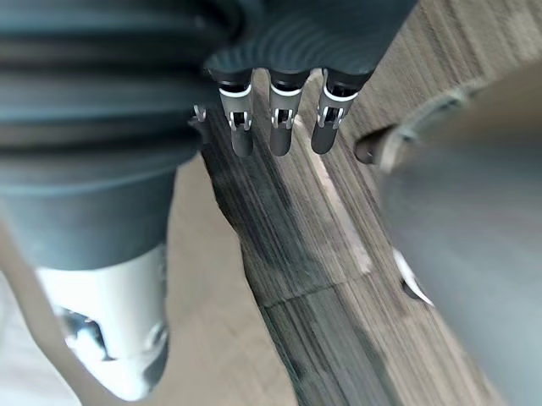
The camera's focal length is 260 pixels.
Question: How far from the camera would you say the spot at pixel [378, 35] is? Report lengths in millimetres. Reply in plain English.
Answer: Measured from the camera, the spot at pixel [378, 35] is 71 millimetres away.

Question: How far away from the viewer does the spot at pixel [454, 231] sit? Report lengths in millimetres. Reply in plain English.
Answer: Along the camera's viewing axis, the spot at pixel [454, 231] is 101 millimetres out.

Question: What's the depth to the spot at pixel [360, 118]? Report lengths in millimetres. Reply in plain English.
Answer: The distance from the camera to the spot at pixel [360, 118] is 557 millimetres.

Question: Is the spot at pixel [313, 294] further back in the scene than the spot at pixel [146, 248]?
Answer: Yes

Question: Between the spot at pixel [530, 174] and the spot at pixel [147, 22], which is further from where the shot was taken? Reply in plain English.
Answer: Of the pair the spot at pixel [147, 22] and the spot at pixel [530, 174], the one farther out is the spot at pixel [530, 174].

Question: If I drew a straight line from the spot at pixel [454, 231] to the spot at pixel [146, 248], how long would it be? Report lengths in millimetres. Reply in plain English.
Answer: Going straight from the spot at pixel [454, 231] to the spot at pixel [146, 248] covers 112 millimetres.

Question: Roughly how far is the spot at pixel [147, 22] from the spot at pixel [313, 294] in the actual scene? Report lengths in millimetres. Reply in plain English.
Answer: The segment joining the spot at pixel [147, 22] and the spot at pixel [313, 294] has a length of 662 millimetres.

